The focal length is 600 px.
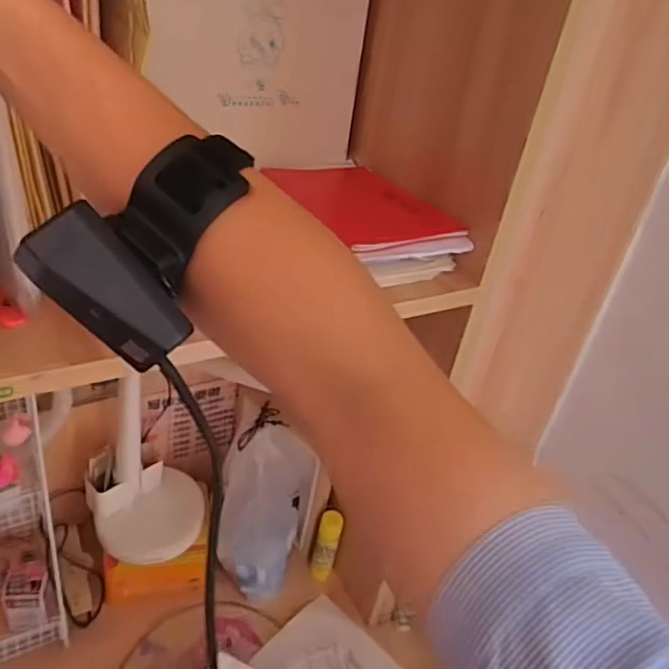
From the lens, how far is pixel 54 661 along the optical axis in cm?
73.8

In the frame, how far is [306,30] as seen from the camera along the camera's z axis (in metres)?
0.571

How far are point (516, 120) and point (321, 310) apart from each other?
1.023ft

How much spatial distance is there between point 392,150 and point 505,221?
158 mm

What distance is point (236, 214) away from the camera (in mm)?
238

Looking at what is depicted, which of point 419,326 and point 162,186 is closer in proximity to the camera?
point 162,186

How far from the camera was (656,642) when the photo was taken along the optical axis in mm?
204

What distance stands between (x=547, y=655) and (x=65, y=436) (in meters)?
0.701

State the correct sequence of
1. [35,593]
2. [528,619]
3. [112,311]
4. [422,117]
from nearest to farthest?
[528,619]
[112,311]
[422,117]
[35,593]

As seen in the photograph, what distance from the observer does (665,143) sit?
0.560 meters

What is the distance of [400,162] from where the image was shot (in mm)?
602

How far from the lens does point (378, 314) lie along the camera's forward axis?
0.871ft

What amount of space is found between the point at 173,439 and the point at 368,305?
0.682 metres

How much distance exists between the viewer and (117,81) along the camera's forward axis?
0.237 m

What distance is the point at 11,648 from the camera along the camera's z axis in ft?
2.356

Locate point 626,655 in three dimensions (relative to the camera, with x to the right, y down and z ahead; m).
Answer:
(0.087, 0.095, 0.198)

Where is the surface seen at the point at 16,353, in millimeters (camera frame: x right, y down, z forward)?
(-202, 11, 371)

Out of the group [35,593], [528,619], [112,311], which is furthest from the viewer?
[35,593]

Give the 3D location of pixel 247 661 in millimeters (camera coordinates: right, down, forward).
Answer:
(-112, 402, 792)

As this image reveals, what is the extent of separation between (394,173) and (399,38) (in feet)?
0.431

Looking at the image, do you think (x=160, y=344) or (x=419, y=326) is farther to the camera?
(x=419, y=326)

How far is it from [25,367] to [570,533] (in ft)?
1.032

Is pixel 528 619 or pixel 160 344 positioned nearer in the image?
pixel 528 619
